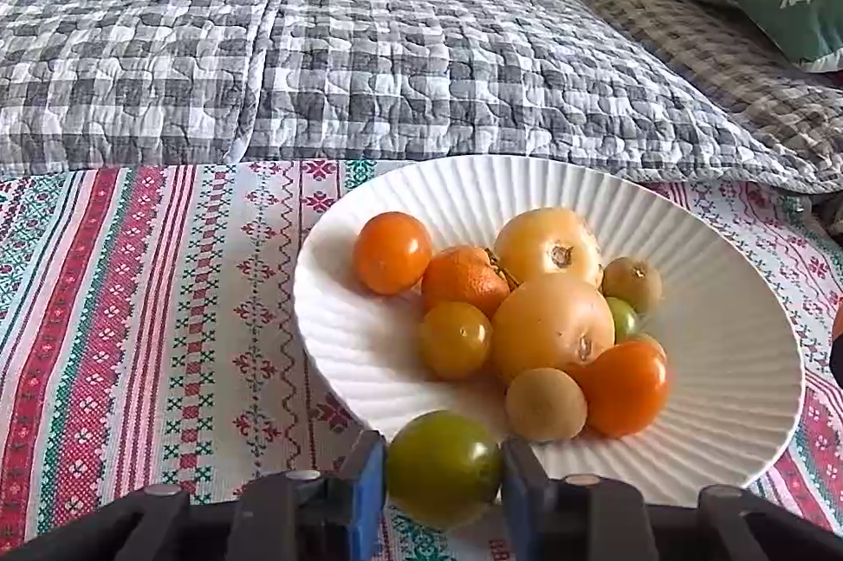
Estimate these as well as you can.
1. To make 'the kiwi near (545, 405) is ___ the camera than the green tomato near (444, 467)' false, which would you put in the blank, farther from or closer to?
closer to
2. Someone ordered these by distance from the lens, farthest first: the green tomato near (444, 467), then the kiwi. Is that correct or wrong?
wrong
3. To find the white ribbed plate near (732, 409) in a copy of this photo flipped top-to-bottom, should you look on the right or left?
right
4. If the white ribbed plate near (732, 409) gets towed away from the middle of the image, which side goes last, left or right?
left
